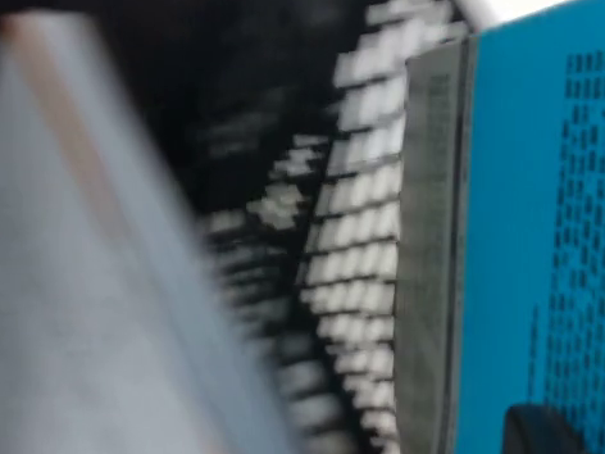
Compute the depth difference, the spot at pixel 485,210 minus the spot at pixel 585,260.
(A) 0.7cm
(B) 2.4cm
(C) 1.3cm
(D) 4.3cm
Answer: D
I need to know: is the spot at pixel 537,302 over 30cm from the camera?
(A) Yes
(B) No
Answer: B
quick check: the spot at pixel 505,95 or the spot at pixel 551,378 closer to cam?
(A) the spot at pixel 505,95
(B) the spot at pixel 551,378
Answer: B
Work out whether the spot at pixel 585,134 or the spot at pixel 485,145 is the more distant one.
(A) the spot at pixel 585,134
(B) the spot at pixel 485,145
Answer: B
